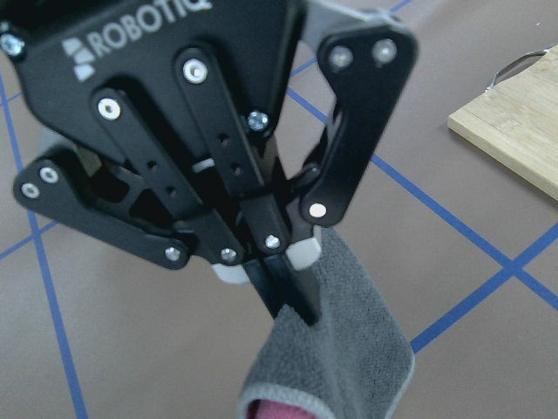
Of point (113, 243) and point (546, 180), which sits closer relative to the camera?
point (113, 243)

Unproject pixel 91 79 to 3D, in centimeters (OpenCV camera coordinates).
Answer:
(-4.9, -3.3, 10.5)

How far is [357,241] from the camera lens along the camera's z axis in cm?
41.1

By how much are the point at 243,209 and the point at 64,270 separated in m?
0.448

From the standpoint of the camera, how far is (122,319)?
1.409 feet

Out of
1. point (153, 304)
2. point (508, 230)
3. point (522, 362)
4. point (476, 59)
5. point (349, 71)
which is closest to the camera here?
point (349, 71)

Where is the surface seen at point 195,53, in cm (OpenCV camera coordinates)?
(-2.1, -3.8, 9.9)

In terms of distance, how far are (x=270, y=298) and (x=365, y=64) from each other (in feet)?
0.296

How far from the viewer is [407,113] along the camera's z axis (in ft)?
1.631

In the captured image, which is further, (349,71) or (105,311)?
(105,311)

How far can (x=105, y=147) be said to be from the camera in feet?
0.382

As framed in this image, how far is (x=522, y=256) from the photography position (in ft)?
1.183

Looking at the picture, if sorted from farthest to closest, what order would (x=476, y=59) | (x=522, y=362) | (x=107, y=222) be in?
(x=476, y=59) > (x=522, y=362) > (x=107, y=222)

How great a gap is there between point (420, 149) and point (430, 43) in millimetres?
202

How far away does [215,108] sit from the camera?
0.351 ft

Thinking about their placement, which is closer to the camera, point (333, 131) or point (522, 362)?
point (333, 131)

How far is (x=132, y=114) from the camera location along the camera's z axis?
0.352 feet

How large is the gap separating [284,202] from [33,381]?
0.419 m

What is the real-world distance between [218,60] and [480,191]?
377mm

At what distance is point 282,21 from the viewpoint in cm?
9.7

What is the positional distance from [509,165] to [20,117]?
31.16 inches

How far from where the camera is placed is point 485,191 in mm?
407

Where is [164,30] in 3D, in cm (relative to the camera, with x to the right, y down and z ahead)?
(-2.8, -4.3, 9.8)
